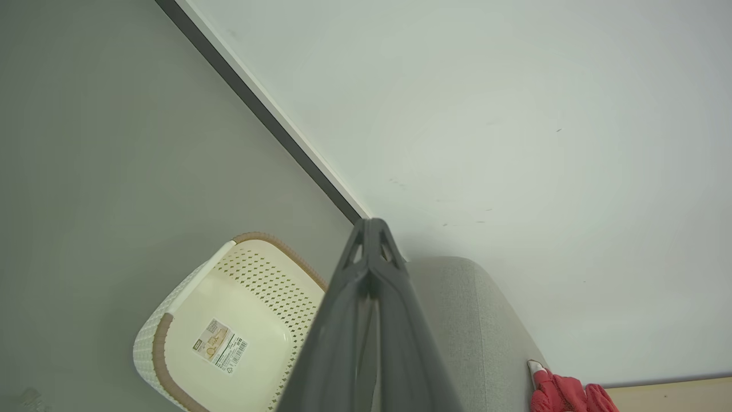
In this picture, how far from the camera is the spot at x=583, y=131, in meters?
0.584
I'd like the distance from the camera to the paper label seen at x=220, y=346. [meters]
0.469
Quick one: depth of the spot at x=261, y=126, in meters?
0.698
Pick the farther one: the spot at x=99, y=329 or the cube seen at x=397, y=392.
No cube visible.
